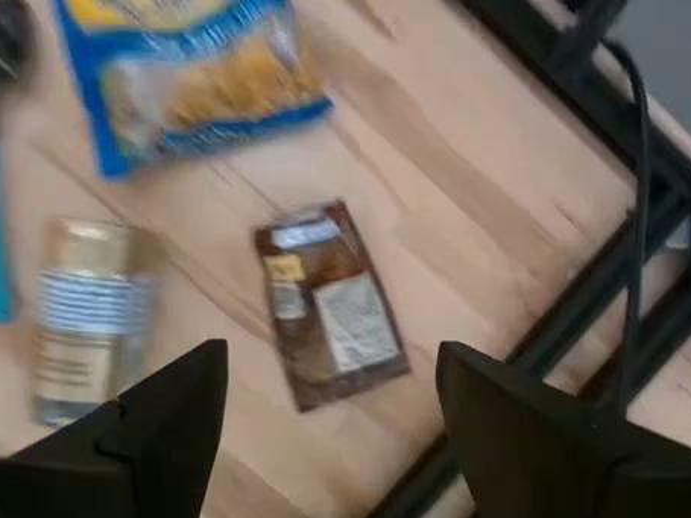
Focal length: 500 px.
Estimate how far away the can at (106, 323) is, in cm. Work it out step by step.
Actual size ≈ 5.6 cm
Edge pixels: (38, 322), (145, 325)
Size in the image = √((145 − 38)² + (325 − 322)²) = 107 px
Distance = focal length × actual size ÷ size in the image = 500 × 5.6 ÷ 107 = 26.2 cm
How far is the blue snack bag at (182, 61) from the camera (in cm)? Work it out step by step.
Actual size ≈ 12.8 cm
Edge pixels: (79, 92), (296, 28)
Size in the image = √((296 − 79)² + (92 − 28)²) = 226 px
Distance = focal length × actual size ÷ size in the image = 500 × 12.8 ÷ 226 = 28.3 cm
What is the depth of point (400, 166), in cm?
32.0
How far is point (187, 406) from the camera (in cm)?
7.7
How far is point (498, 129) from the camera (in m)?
0.32
